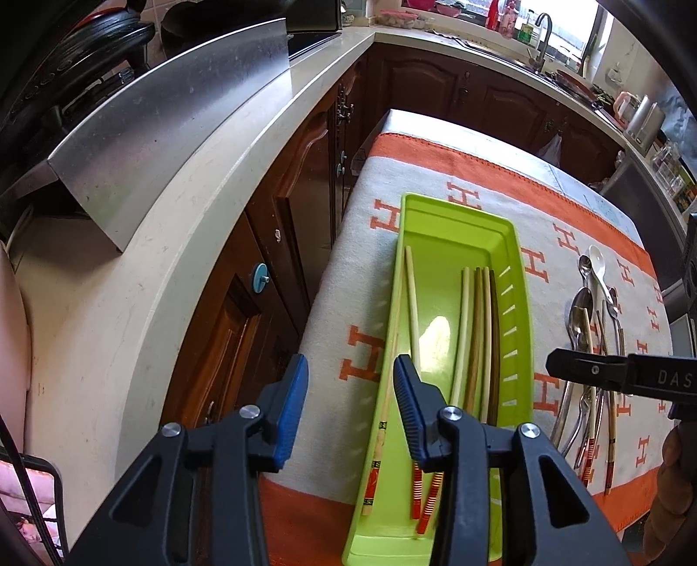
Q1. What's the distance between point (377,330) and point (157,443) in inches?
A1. 7.2 in

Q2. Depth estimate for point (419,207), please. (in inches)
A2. 9.3 in

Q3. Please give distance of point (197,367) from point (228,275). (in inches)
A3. 3.7 in

